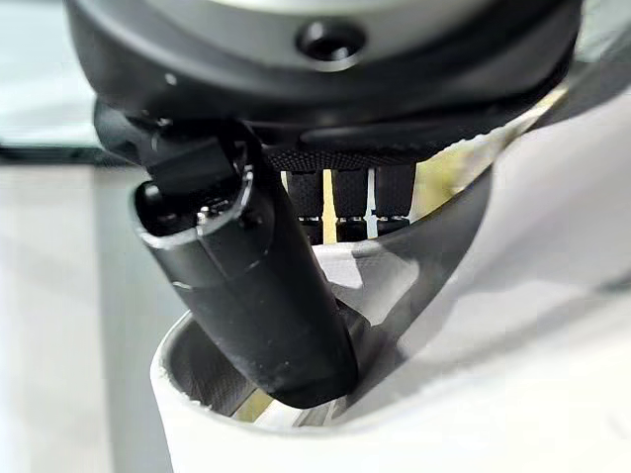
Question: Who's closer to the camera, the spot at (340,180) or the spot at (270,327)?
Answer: spot at (270,327)

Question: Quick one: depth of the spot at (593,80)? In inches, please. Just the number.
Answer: 3.3

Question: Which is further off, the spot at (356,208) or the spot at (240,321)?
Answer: spot at (356,208)

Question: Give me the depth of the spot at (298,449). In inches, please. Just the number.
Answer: 2.5

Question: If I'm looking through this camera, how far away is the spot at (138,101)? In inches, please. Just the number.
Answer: 2.0

